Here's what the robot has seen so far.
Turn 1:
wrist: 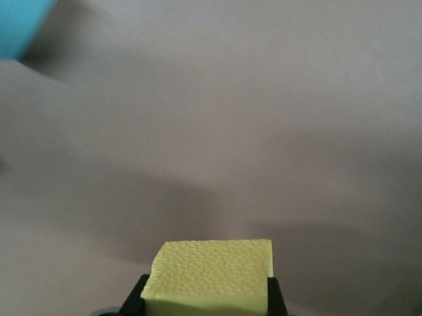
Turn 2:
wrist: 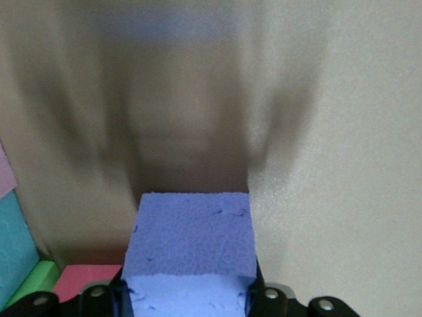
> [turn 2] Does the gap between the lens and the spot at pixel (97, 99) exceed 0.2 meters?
Nope
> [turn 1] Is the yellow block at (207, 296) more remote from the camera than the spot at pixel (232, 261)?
Nope
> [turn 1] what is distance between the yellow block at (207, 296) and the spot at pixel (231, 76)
I'd say 0.160 meters.
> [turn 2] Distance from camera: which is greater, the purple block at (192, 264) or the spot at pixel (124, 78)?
The spot at pixel (124, 78) is the farther one.
